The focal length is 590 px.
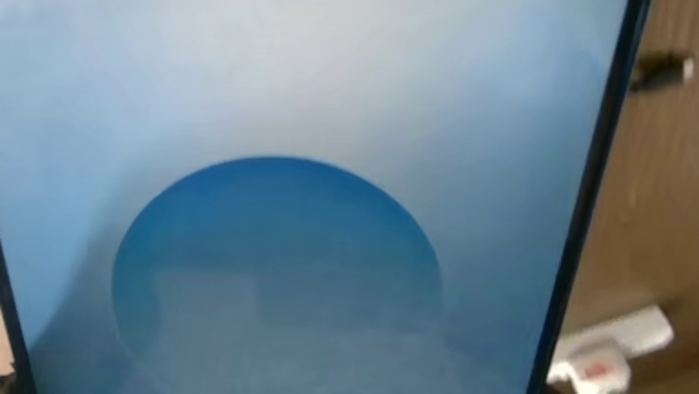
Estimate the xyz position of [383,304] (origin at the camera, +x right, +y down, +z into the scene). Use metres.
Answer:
(0.005, 0.015, 0.082)

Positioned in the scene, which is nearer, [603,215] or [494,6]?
[494,6]

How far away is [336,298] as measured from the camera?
3.19 inches

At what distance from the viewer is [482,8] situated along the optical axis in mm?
67

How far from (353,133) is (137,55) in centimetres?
2.7

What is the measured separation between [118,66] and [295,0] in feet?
0.070

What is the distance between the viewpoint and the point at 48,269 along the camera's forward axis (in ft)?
0.251

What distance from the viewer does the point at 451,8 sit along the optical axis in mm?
67

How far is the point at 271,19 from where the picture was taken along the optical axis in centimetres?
6.5

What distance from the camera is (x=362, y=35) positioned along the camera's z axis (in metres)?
0.067

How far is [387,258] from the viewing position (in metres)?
0.079

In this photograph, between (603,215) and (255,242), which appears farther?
(603,215)

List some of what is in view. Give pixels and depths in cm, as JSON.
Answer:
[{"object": "phone", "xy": [282, 220], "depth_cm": 7.6}]

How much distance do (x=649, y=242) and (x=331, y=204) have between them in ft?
1.464

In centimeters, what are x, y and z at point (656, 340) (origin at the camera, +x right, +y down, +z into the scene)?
(29.8, 14.0, 60.3)

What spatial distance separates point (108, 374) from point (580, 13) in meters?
0.079

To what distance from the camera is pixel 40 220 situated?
0.073 metres
